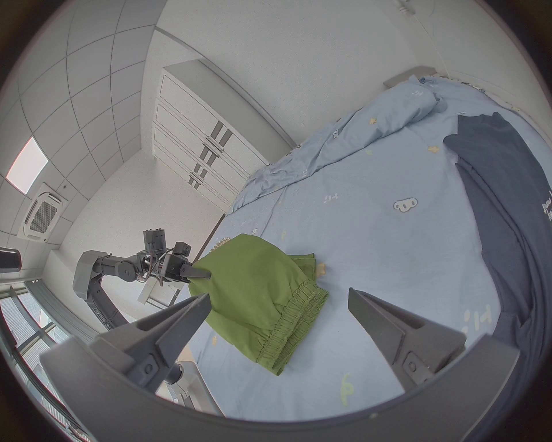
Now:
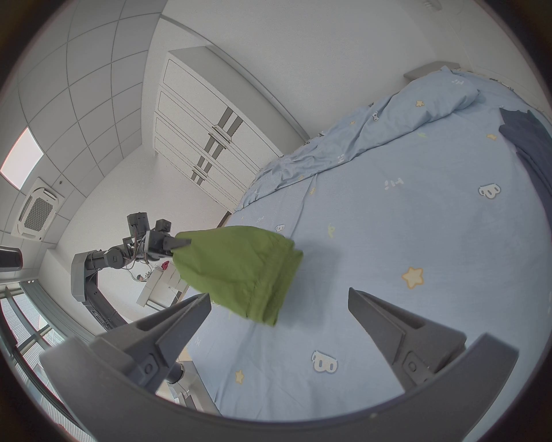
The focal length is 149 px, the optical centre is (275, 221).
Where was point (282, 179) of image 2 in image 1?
[262, 189]
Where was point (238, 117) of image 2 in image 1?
[228, 130]
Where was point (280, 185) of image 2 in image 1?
[261, 194]
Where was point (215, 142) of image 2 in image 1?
[209, 151]
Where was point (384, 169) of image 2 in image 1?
[329, 185]
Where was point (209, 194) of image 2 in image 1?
[206, 197]
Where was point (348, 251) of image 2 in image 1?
[287, 250]
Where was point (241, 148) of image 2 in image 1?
[232, 157]
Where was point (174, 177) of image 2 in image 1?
[173, 181]
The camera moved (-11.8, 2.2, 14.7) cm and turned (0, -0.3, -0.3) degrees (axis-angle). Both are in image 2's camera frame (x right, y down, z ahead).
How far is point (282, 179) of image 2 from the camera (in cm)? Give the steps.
Same point in image 1: (262, 189)
Lens distortion: small
With the camera's turn undone = (262, 189) rotated by (0, 0.3, 0.3) degrees = (263, 189)
Parallax in x = 263 − 282 = -19 px
Pixels from centre = 263 − 275 = -12 px
Depth = (focal length × move right − pixels from centre × move ahead) ÷ parallax = (149 × (-11.8) − (-12) × 14.7) ÷ (-19) = (-1758.2 − (-176.4)) ÷ (-19) = -1581.8 ÷ (-19) = 83.3 cm
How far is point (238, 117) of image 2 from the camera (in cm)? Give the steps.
Same point in image 1: (228, 130)
Lens distortion: too large to triangulate
Depth by eye ≈ 110.8 cm
